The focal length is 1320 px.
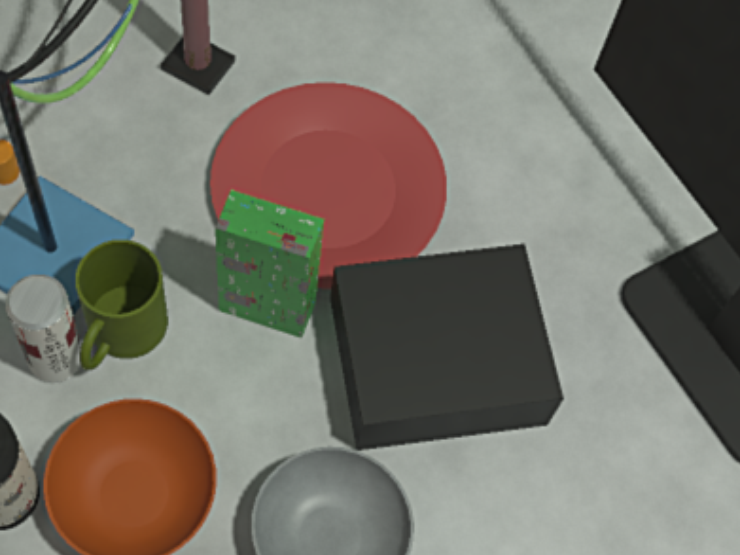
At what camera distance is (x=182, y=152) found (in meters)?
1.35

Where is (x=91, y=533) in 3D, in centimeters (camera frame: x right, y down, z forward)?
(-24.8, 22.7, 116.5)

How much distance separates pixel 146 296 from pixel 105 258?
7.7cm

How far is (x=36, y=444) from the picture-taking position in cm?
120.9

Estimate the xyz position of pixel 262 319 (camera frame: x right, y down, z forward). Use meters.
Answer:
(-0.104, 0.040, 1.265)

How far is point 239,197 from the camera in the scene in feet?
3.73

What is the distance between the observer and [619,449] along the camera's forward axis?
1.25 metres

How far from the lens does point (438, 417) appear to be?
1.18m

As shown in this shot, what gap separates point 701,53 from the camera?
1157 millimetres

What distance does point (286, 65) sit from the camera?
141.2 centimetres

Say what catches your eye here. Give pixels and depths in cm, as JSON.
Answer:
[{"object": "plate", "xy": [337, 169], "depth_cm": 135.7}]

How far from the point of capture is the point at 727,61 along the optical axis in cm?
112.9
